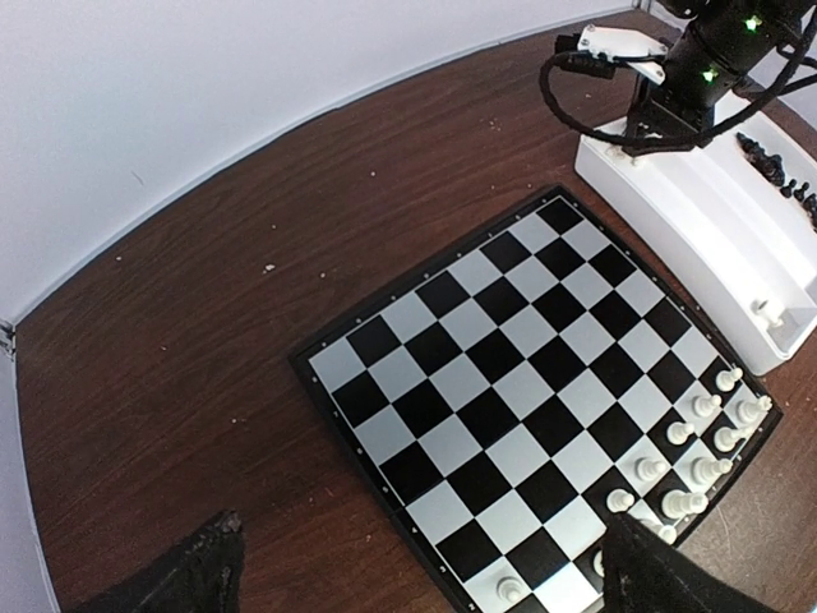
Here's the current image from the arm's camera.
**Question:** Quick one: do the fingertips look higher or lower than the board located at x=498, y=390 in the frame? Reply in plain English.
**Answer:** In the frame, the fingertips appear lower than the board located at x=498, y=390.

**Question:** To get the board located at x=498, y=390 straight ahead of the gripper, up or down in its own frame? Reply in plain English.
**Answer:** In the gripper's own frame, pointing straight at the board located at x=498, y=390 requires the gripper to move down.

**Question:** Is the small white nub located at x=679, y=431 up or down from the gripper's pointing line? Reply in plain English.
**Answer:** In the tool frame, pointing straight at the small white nub located at x=679, y=431 requires the gripper to move down.

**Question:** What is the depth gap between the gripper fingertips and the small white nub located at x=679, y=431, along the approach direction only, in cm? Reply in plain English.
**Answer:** The approach-axis offset between the TCP and the small white nub located at x=679, y=431 is 14.0 cm.

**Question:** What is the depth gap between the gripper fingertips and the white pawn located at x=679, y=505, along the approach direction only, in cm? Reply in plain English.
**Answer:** The approach-axis offset between the TCP and the white pawn located at x=679, y=505 is 10.1 cm.

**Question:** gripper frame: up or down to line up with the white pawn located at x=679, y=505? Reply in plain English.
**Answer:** To aim directly at the white pawn located at x=679, y=505, the end effector must shift, in its own frame, down.

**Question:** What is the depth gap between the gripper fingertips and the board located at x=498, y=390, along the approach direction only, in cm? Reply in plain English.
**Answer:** The approach-axis offset between the TCP and the board is 18.1 cm.

